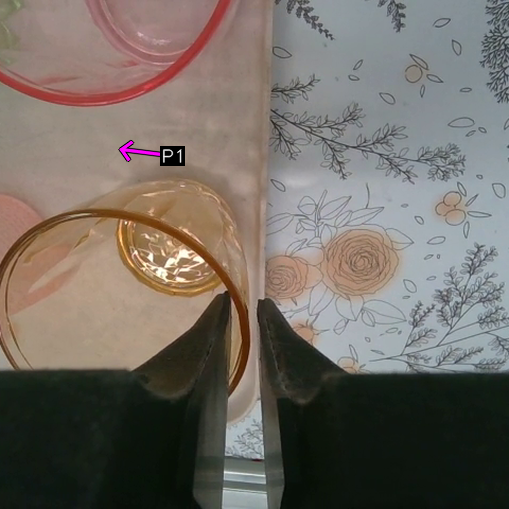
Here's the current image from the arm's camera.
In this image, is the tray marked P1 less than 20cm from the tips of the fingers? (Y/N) Y
